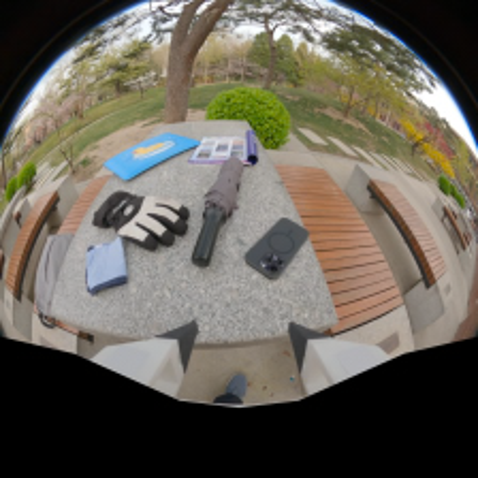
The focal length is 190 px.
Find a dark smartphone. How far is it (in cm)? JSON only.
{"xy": [272, 255], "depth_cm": 33.2}
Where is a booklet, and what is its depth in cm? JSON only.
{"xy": [212, 150], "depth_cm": 62.2}
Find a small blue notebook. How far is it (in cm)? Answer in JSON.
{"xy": [133, 161], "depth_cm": 53.7}
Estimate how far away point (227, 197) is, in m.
0.37
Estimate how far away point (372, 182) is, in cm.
137.8
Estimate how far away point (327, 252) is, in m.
0.78
